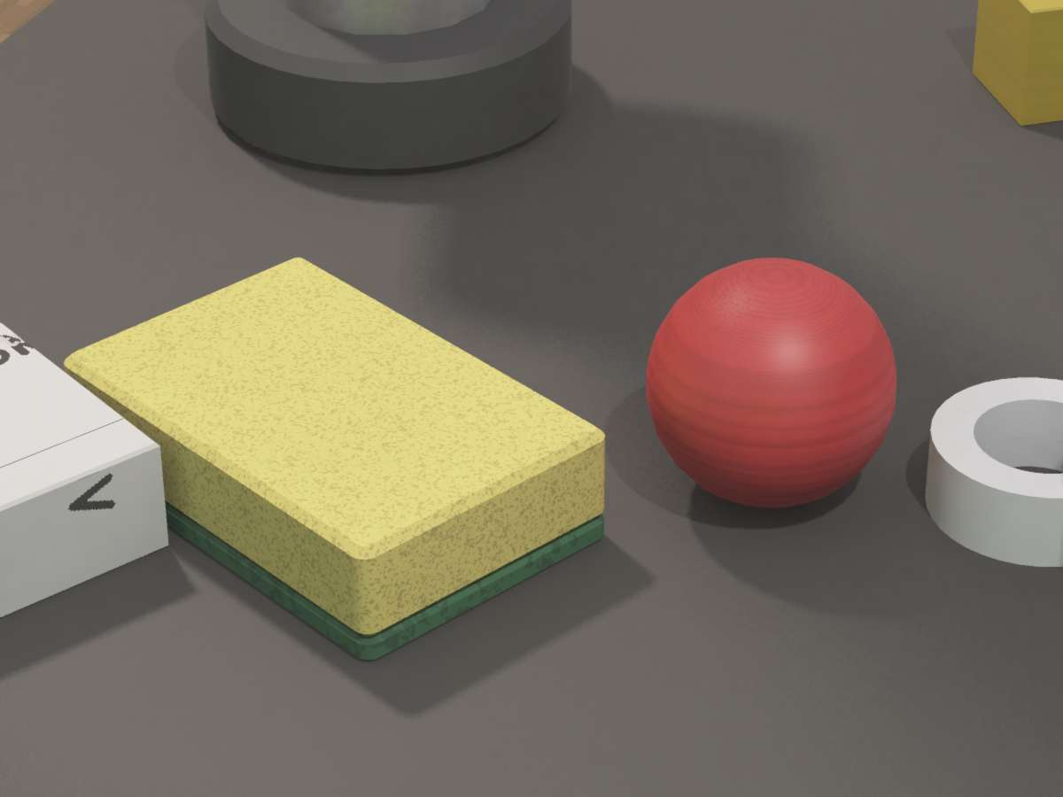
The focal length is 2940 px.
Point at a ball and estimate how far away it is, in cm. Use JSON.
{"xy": [772, 383], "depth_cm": 65.7}
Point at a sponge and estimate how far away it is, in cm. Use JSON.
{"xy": [349, 454], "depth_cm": 66.0}
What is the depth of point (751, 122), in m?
0.865
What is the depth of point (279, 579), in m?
0.661
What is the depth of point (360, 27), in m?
0.835
